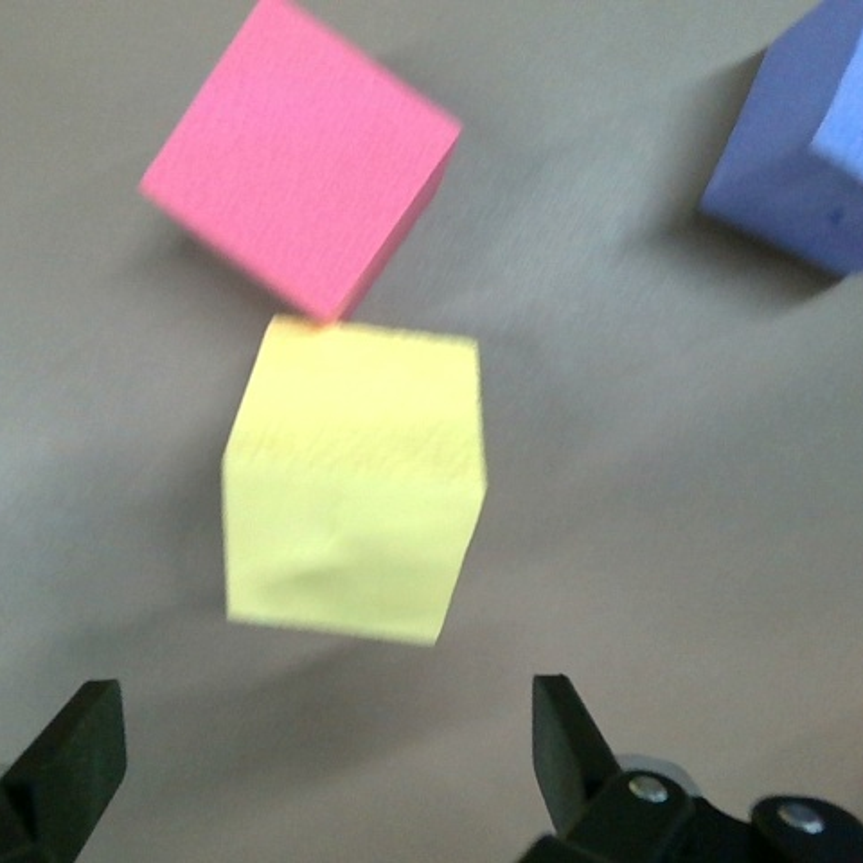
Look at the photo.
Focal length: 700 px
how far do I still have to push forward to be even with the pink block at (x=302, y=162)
~2.8 centimeters

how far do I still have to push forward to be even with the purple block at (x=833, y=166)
~2.8 centimeters

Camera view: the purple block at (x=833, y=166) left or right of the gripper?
right

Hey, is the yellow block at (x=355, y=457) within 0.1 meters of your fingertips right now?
yes

